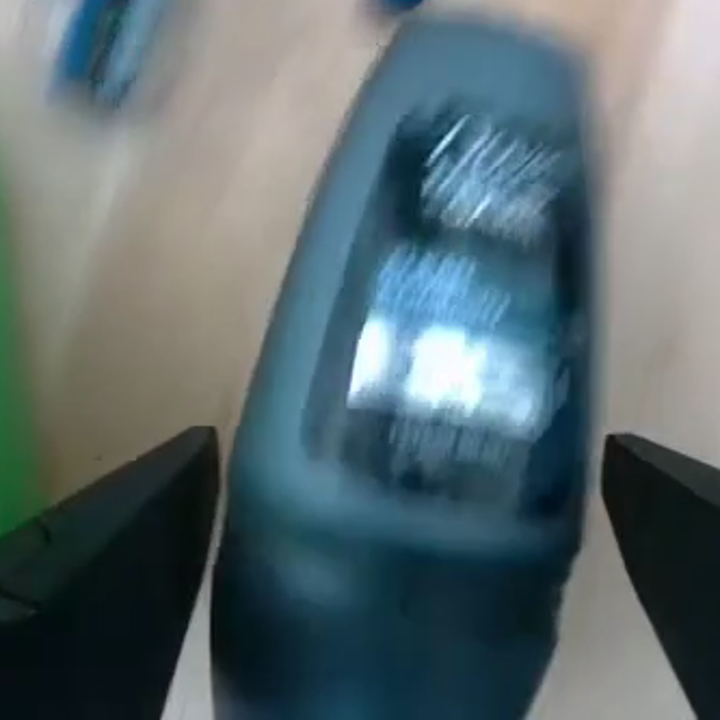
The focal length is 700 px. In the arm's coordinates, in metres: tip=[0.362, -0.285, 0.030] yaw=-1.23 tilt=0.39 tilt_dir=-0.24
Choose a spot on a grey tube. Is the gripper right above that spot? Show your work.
Grey tube: pixel (440, 353)
Going straight down, the gripper lands at: (414, 459)
Error right in the picture ≈ -0.003 m
Error up in the picture ≈ 0.017 m
Picture right, in the arm's axes = (cos(yaw), sin(yaw)) = (cos(-1.23), sin(-1.23)) = (0.334, -0.942)
Picture up, in the arm's axes = (-sin(yaw), cos(yaw)) = (0.942, 0.334)
Move = error right × picture right + error up × picture up = -0.003 × (0.334, -0.942) + 0.017 × (0.942, 0.334) = (0.015, 0.009) m
Target = tip + move = (0.362, -0.285) + (0.015, 0.009) = (0.377, -0.276) m
Length of the move = √(0.015² + 0.009²) = 0.017 m
Lined up (within 0.02 m)? 0.017 < 0.02, so yes
